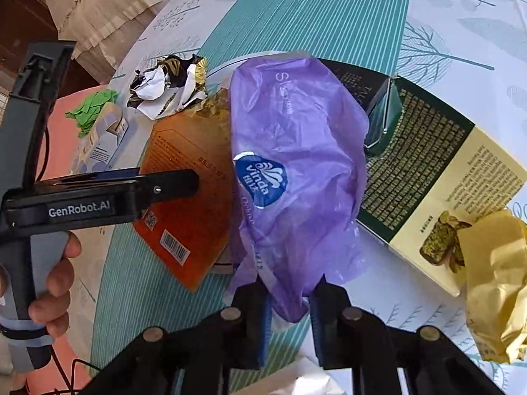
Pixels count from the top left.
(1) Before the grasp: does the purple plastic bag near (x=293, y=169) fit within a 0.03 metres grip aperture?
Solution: nope
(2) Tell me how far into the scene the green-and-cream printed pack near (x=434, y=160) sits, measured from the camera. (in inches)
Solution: 5
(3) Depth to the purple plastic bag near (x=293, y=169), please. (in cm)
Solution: 10
